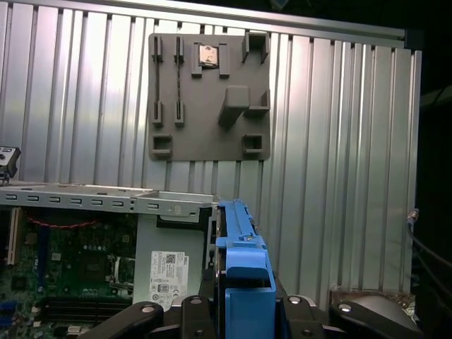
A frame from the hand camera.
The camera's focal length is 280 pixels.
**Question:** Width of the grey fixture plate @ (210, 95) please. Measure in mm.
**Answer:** 203 millimeters.

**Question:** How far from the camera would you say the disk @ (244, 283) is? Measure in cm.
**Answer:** 11.7 centimeters.

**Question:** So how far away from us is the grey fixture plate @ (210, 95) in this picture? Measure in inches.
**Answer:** 18.8 inches.

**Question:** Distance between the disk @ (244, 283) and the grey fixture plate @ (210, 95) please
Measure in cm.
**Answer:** 40.5 centimeters.

